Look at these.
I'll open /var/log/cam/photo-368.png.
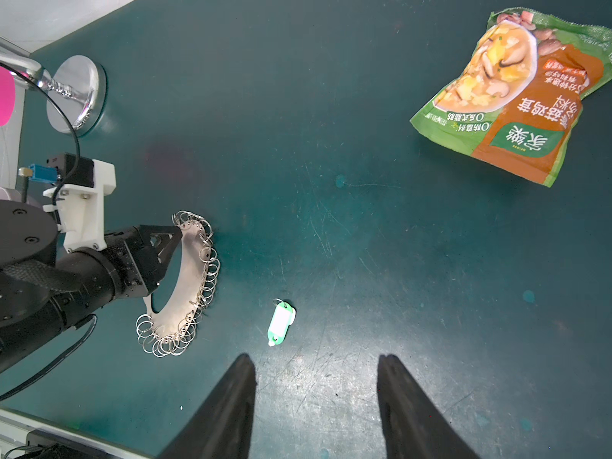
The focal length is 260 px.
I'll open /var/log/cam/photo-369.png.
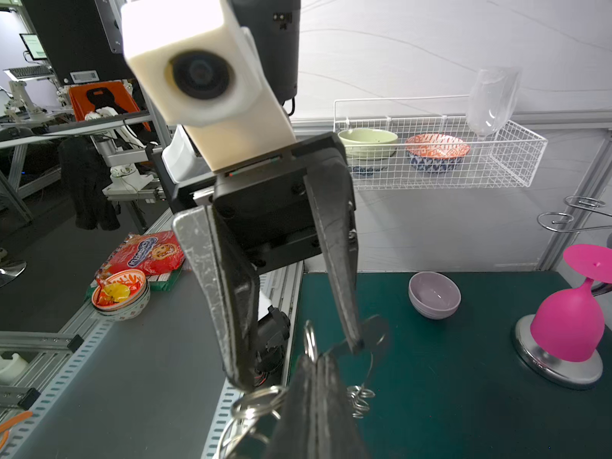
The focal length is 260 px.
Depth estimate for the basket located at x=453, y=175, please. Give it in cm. I'd say 53.0 cm.
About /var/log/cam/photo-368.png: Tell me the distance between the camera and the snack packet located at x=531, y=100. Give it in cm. 22.6 cm from the camera.
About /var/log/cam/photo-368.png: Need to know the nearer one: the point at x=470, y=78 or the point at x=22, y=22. The point at x=470, y=78 is in front.
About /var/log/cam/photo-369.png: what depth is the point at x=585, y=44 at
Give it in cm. The camera is 49.4 cm from the point at x=585, y=44.
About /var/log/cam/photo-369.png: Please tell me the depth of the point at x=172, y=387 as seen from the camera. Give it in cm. Maybe 54.9 cm.
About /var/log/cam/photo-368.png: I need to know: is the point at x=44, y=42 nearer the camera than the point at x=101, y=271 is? no
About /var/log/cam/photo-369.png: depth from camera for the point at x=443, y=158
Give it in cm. The point at x=443, y=158 sits about 48.5 cm away.
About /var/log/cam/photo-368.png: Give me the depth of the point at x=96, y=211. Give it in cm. Maybe 26.5 cm.
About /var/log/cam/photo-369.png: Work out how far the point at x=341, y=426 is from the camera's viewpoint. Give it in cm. I'd say 6.7 cm.
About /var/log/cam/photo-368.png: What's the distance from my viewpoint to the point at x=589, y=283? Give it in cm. Somewhere near 21.7 cm.
